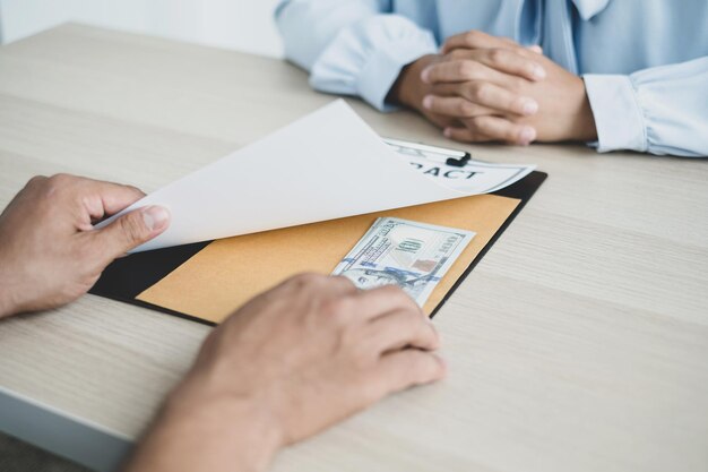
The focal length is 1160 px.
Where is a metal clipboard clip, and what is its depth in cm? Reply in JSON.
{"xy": [433, 152], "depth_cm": 97.9}
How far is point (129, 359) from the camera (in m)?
0.721
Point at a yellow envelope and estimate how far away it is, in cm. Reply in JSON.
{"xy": [311, 252], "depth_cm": 82.0}
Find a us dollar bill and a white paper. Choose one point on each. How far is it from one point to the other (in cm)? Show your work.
Us dollar bill: at (404, 256), depth ≈ 80.9 cm
White paper: at (294, 181), depth ≈ 80.1 cm
Gap across the image ≈ 9.2 cm
Depth gap = 80.9 - 80.1 = 0.8 cm
Straight-line distance = sqrt(gap across the image^2 + depth gap^2) = sqrt(9.2^2 + 0.8^2) = 9.2 cm
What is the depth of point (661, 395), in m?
0.689
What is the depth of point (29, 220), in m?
0.783
